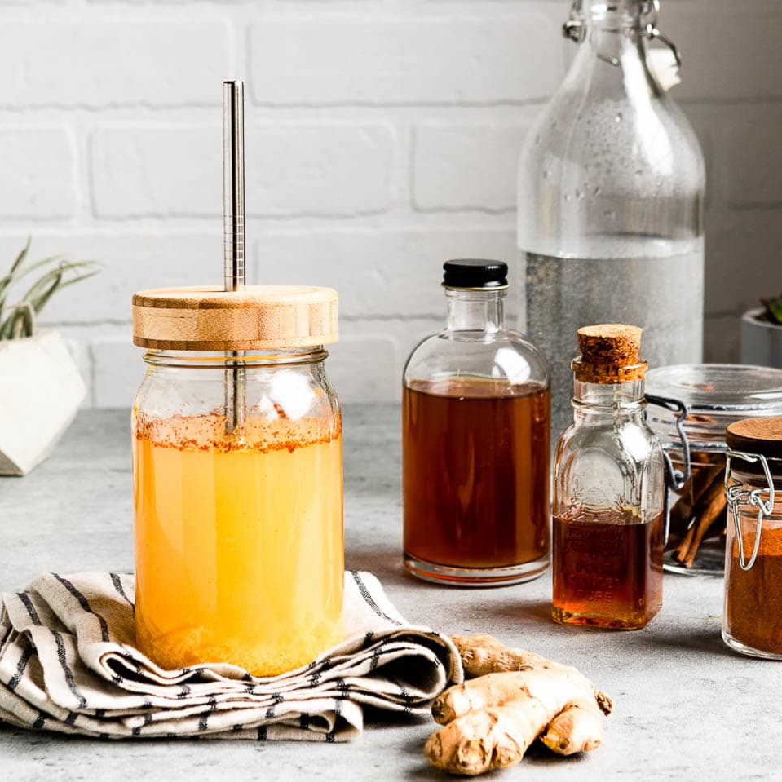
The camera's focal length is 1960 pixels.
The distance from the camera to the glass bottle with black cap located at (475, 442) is 100.3 cm.
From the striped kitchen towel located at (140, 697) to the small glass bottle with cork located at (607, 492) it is 26.3 cm.
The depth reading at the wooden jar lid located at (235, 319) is 82.9 cm.
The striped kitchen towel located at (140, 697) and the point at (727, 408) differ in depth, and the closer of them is the striped kitchen towel located at (140, 697).
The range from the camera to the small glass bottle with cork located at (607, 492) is 95.2 cm.
